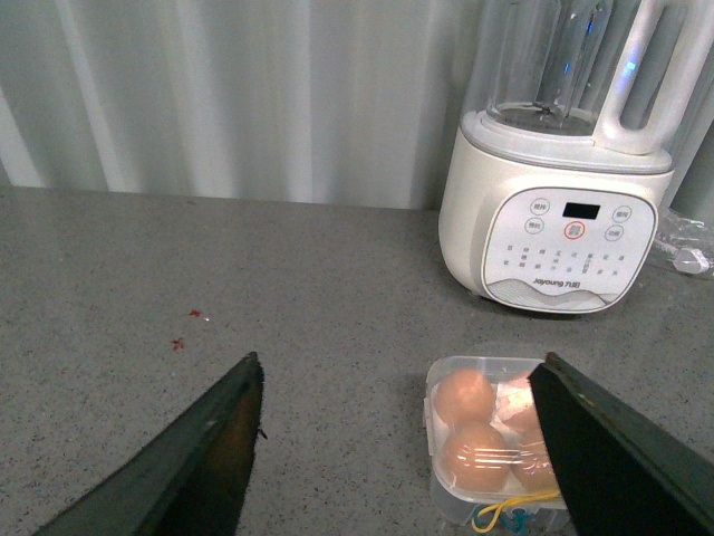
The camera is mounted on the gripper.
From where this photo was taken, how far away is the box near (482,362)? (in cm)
~31.9 cm
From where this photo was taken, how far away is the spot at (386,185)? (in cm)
~67.2 cm
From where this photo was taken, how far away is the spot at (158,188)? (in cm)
~69.4 cm
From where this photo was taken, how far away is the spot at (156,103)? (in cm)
~62.3 cm
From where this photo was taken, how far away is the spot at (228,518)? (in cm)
~8.1 cm
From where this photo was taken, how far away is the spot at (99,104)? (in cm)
~62.7 cm
